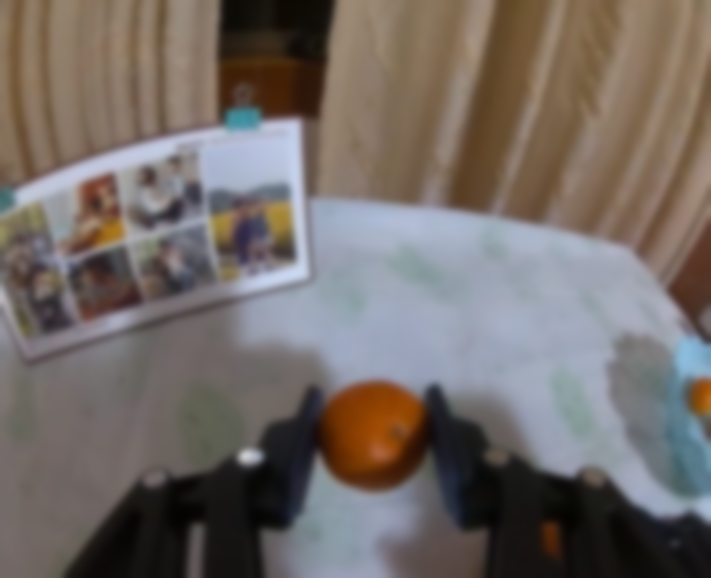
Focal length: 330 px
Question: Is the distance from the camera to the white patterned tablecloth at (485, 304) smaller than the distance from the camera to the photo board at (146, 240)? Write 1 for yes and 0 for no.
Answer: 0

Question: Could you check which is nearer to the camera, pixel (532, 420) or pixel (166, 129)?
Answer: Closer: pixel (532, 420)

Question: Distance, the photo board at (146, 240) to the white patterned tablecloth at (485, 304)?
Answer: roughly 29.5 cm

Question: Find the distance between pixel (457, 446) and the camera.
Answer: About 8.0 cm from the camera.

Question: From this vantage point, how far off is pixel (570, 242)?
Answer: Somewhere near 40.7 cm.

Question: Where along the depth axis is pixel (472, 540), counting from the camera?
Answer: Somewhere near 14.2 cm.

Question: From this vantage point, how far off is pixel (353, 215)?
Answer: Roughly 35.0 cm from the viewpoint.

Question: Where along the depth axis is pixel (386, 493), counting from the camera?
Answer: It's 16.4 cm away.

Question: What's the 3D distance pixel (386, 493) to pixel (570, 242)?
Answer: Around 42.7 cm.

